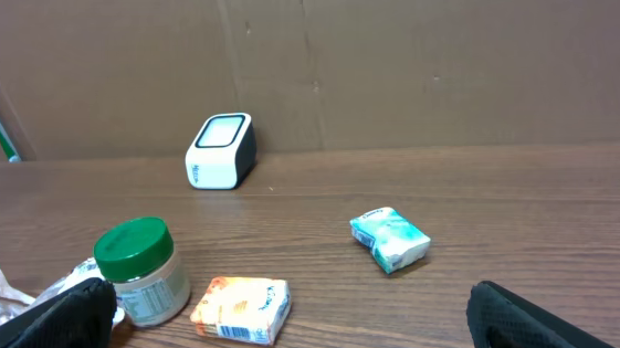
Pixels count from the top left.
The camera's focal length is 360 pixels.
range to the surface at [24, 118]: 86cm
the surface at [597, 41] depth: 48cm
the surface at [258, 284] depth: 33cm
farther one between the surface at [521, 310] and the surface at [515, 264]: The surface at [515, 264]
depth to the surface at [372, 48]: 56cm
estimated depth of the surface at [361, 168]: 57cm
straight-line distance the surface at [521, 310] to the surface at [24, 118]: 110cm
